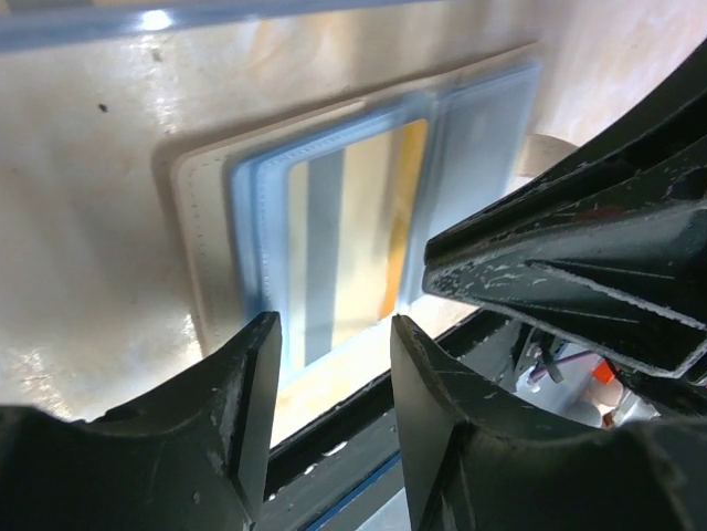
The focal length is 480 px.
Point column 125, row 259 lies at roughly 11.3 centimetres from the camera.
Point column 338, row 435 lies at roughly 25.7 centimetres from the camera.
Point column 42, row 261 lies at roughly 10.0 centimetres from the camera.
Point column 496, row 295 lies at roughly 15.6 centimetres from the camera.
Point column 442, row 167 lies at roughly 18.4 centimetres from the camera.
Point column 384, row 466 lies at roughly 31.6 centimetres from the camera.
